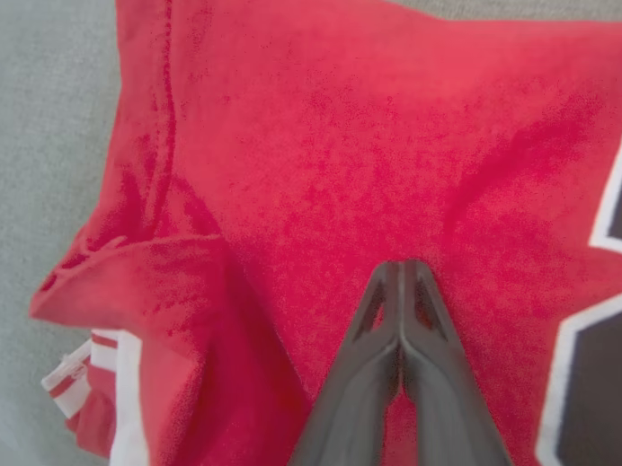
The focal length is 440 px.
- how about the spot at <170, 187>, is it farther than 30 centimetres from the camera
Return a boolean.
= False
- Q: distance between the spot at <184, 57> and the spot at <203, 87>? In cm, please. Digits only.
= 1.2
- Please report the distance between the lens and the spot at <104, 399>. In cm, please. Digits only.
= 16.7
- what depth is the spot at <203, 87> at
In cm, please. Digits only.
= 15.6
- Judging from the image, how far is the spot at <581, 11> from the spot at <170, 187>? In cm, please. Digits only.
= 14.4
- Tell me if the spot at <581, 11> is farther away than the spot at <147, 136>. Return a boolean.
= False
